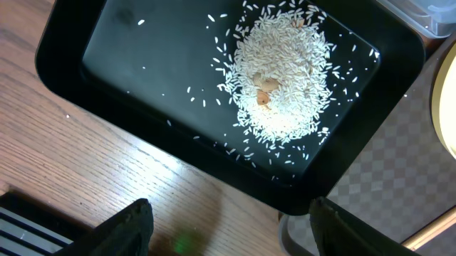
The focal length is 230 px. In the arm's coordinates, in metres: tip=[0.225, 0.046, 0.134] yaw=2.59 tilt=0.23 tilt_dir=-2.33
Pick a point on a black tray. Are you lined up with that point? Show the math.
Black tray: pixel (142, 71)
Spot straight below the gripper: (222, 129)
Offset right in the picture ≈ -0.075 m
Offset up in the picture ≈ 0.056 m
Picture right, in the arm's axes = (cos(yaw), sin(yaw)) = (cos(2.59), sin(2.59)) = (-0.852, 0.524)
Picture up, in the arm's axes = (-sin(yaw), cos(yaw)) = (-0.524, -0.852)
Move = offset right × picture right + offset up × picture up = -0.075 × (-0.852, 0.524) + 0.056 × (-0.524, -0.852) = (0.035, -0.087) m
Target = tip + move = (0.225, 0.046) + (0.035, -0.087) = (0.260, -0.041) m
Distance to move = √(0.035² + (-0.087)²) = 0.094 m
Lined up (within 0.02 m)? 0.094 ≥ 0.02, so no
